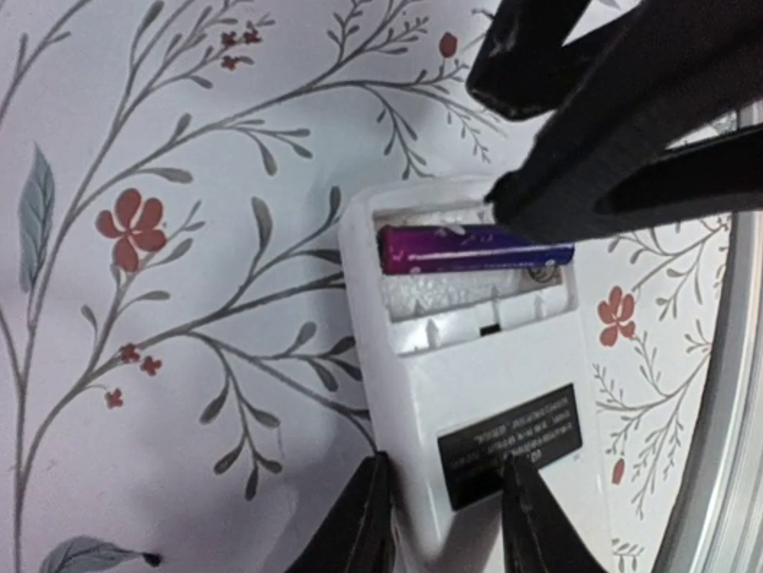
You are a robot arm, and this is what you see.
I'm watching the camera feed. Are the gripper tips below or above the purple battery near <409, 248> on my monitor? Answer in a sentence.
In the camera image, the gripper tips are below the purple battery near <409, 248>.
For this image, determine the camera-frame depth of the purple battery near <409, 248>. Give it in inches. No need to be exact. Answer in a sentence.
The purple battery near <409, 248> is at a depth of 4 inches.
